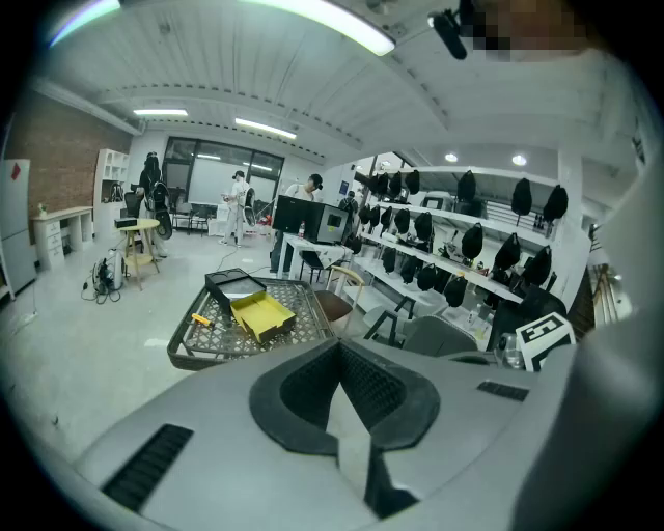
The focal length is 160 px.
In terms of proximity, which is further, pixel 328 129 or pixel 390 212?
pixel 328 129

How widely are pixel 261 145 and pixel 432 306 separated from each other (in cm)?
524.9

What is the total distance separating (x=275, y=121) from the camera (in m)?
2.601

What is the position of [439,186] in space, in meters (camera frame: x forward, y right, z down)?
(1.527, 1.241, -0.895)

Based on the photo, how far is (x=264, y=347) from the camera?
1.621ft

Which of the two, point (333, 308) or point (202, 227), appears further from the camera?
point (202, 227)

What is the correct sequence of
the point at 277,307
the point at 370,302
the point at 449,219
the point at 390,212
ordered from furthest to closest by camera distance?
the point at 370,302, the point at 390,212, the point at 449,219, the point at 277,307

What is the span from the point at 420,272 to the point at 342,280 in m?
1.131

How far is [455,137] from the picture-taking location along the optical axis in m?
1.538

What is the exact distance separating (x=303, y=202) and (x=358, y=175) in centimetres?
458.9

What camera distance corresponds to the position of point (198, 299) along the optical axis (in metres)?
0.578

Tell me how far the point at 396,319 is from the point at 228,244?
3.691 m

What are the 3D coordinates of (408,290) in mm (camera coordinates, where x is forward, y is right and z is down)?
(1397, 711, 275)

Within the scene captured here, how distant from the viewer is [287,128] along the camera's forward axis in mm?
2853

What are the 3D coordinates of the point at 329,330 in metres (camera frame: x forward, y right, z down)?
(0.681, -0.019, 0.313)

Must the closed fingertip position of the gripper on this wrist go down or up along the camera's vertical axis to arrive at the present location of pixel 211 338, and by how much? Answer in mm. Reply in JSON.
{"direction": "down", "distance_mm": 219}

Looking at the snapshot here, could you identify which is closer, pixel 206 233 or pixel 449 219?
pixel 449 219

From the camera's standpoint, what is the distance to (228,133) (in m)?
3.022

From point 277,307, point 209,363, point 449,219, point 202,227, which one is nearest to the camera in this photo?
point 209,363

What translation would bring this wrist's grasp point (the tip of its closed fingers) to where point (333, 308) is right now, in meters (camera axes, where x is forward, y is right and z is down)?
(1.162, -0.009, 0.334)

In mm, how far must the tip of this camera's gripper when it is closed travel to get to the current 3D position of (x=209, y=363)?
528

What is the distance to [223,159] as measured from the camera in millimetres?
3372

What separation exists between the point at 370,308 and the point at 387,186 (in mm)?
1524

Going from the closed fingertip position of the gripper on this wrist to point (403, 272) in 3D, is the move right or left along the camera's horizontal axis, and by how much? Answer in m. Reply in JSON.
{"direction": "right", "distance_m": 0.661}

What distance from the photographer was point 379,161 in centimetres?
582.3

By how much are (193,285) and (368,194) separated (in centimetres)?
253.4

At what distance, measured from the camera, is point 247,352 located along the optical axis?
17.80 inches
